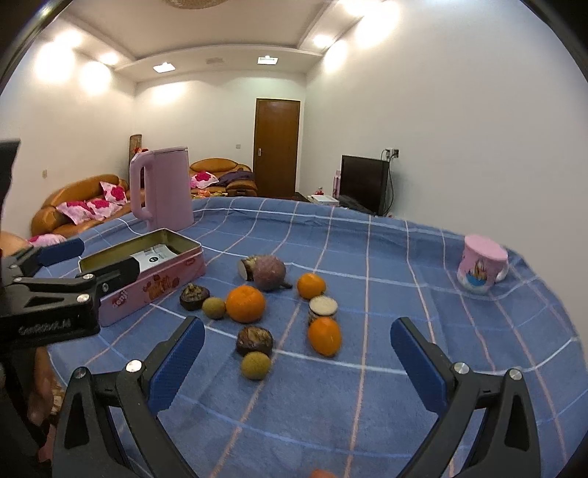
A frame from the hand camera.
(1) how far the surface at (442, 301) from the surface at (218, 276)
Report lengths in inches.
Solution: Around 14.2 inches.
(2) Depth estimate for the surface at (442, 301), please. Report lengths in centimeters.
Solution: It's roughly 29.9 centimeters from the lens.
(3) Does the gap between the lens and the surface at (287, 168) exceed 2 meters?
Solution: Yep.
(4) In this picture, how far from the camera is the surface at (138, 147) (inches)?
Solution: 131.1 inches from the camera.
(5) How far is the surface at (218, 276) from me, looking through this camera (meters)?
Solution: It's about 0.342 meters away.
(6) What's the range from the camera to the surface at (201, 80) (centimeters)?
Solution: Around 318.6 centimeters.
